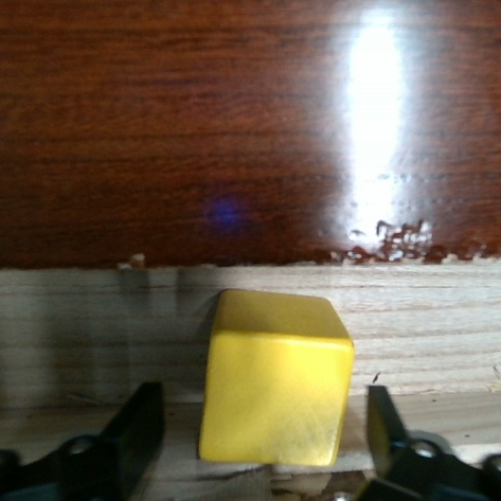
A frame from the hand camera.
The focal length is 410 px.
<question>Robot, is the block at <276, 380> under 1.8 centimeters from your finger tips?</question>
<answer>no</answer>
